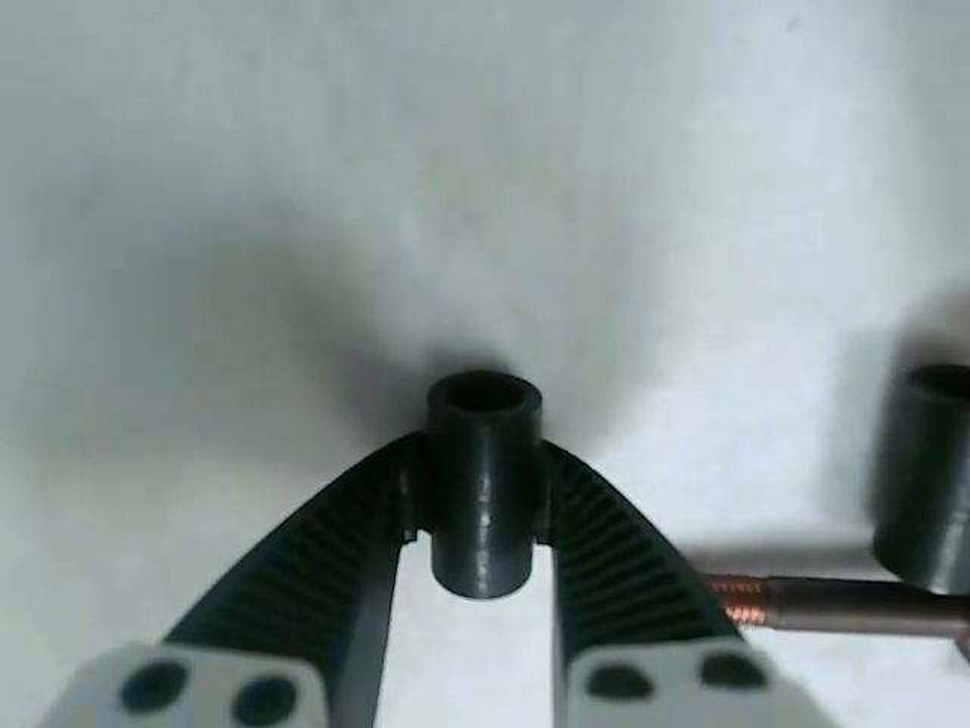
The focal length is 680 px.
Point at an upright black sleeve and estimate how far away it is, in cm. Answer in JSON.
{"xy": [482, 478], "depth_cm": 11.9}
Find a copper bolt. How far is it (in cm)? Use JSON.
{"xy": [834, 602], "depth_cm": 14.7}
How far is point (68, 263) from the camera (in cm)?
13.1
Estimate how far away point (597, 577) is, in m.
0.10
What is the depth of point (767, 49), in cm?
11.3
